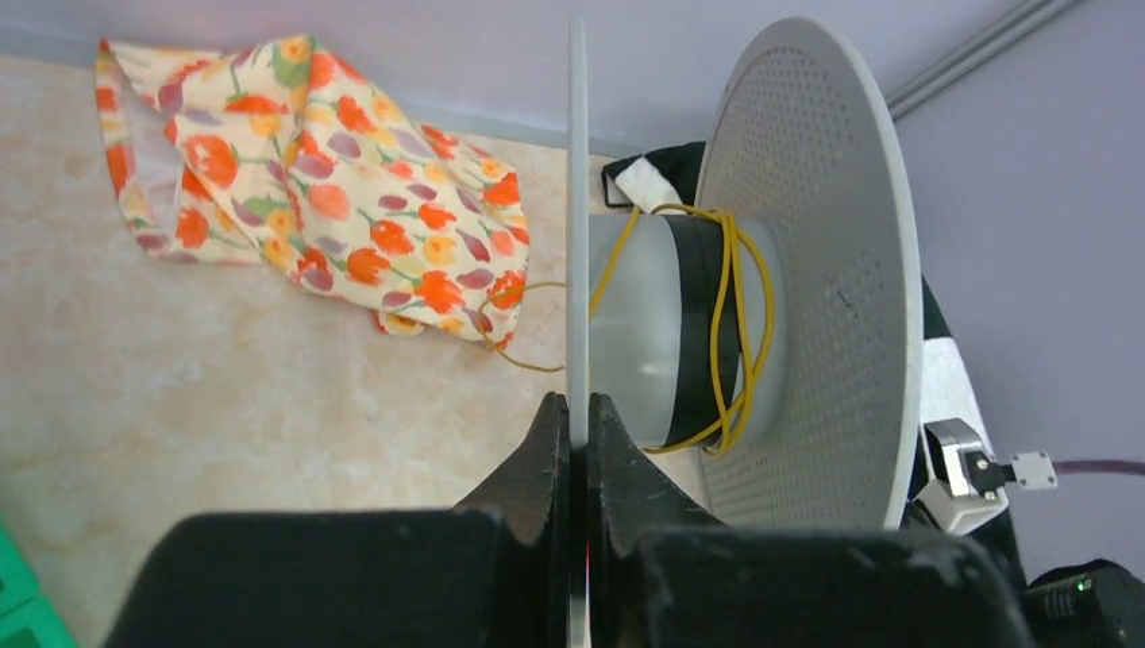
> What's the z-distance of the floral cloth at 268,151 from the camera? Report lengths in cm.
approx. 48.0cm
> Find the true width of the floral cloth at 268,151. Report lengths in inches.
approx. 7.0in
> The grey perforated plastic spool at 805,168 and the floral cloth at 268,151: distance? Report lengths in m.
approx. 0.467m
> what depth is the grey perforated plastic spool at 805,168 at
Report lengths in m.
approx. 0.156m
